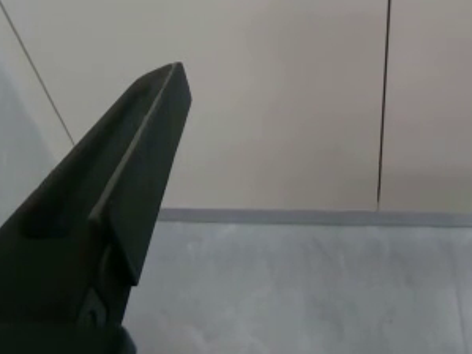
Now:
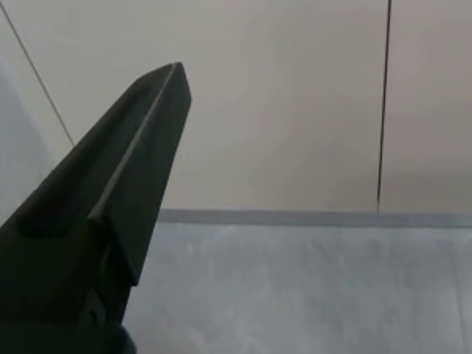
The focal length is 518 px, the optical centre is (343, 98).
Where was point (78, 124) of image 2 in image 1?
[78, 124]
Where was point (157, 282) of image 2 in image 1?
[157, 281]
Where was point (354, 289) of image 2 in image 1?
[354, 289]
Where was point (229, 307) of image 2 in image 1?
[229, 306]
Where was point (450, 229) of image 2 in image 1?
[450, 229]
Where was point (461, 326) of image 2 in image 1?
[461, 325]
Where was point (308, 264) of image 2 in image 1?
[308, 264]
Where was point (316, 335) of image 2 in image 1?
[316, 335]
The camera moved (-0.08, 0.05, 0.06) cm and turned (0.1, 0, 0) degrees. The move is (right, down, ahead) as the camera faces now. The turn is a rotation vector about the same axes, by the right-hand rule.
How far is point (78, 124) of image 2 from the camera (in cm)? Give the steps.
Same point in image 1: (78, 124)
Lens distortion: small
Corrected for the turn = (78, 124) rotated by (-0.1, 0, 0) degrees = (78, 125)
Shift in y = 125 - 124 = 1 px, too small to triangulate
Depth: about 61.0 cm
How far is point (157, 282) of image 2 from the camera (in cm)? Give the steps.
Same point in image 1: (157, 281)
Lens distortion: small
Corrected for the turn = (157, 281) rotated by (-0.1, 0, 0) degrees = (157, 282)
Shift in x = 157 - 157 = 0 px, too small to triangulate
Depth: about 77.2 cm
